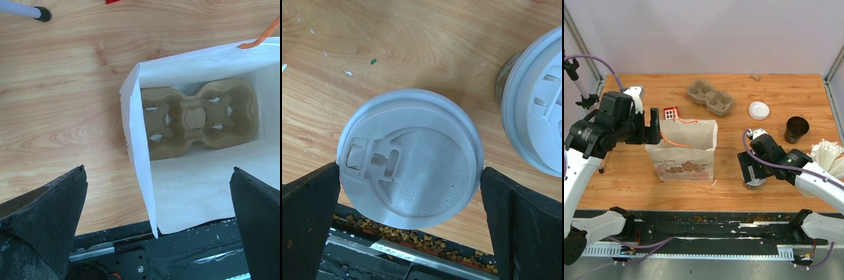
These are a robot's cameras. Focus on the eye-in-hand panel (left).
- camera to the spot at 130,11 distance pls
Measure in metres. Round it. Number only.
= 0.40
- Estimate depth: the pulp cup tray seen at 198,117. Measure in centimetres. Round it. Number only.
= 41
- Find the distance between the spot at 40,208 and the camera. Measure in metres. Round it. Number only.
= 0.09
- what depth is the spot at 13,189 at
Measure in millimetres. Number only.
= 412
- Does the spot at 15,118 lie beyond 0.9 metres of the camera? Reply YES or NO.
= NO
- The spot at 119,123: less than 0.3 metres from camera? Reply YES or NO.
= NO
